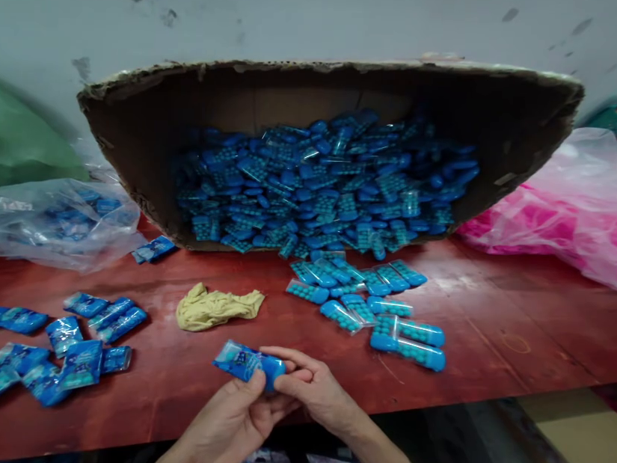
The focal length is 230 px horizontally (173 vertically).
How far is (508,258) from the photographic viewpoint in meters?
0.569

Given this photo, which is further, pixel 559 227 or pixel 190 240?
pixel 559 227

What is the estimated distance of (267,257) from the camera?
0.474m

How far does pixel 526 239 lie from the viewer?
537mm

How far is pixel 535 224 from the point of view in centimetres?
53.0

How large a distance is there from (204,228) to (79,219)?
0.274 meters

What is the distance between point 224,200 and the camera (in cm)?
50.5

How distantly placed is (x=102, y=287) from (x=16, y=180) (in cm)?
36.8

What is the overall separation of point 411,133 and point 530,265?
0.432m

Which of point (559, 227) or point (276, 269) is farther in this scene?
point (559, 227)

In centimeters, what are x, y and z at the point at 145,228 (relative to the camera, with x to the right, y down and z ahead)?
(-39.5, -1.0, 50.8)

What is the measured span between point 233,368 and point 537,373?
431mm

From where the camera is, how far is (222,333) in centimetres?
33.5

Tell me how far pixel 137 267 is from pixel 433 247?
632 millimetres

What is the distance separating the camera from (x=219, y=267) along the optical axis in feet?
1.454

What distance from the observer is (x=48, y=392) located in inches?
8.61

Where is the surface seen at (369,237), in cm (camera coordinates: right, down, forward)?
(11.7, 1.8, 49.7)

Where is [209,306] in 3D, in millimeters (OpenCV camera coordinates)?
(-156, 158, 337)

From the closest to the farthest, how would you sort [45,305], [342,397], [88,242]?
1. [342,397]
2. [45,305]
3. [88,242]

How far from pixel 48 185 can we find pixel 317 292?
1.579 feet

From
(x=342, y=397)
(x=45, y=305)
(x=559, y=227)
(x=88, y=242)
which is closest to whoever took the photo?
(x=342, y=397)

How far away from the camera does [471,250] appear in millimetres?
572

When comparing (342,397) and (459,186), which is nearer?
(342,397)
